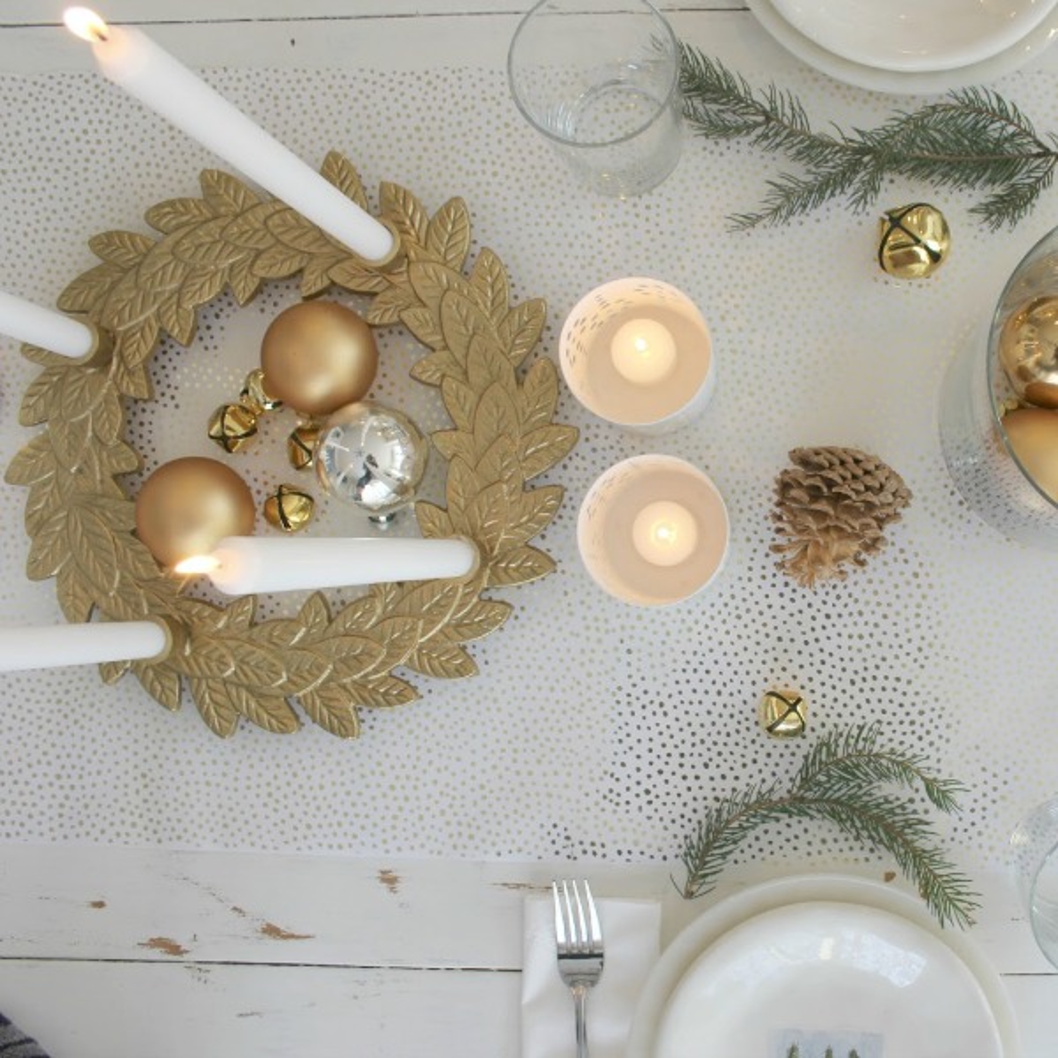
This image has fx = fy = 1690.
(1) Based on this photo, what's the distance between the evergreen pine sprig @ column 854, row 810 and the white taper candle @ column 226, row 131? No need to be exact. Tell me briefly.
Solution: roughly 46 cm
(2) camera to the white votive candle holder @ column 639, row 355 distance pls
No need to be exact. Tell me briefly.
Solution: Depth: 88 cm.
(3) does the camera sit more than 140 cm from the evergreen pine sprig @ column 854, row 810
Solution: no
